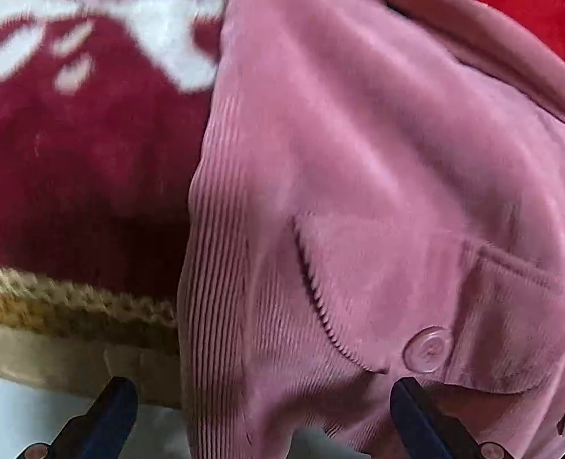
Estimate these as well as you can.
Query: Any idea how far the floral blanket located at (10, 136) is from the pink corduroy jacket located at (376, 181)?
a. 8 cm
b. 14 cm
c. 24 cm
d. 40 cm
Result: b
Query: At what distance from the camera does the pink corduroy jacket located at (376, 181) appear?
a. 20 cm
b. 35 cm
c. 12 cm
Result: c
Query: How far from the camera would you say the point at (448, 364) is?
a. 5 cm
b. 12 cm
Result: b
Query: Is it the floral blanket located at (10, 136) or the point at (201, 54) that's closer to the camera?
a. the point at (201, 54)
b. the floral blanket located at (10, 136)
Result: b
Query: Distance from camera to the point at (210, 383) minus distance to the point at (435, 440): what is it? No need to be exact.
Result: 2 cm
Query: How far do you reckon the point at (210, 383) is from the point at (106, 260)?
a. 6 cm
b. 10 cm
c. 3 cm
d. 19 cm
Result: a
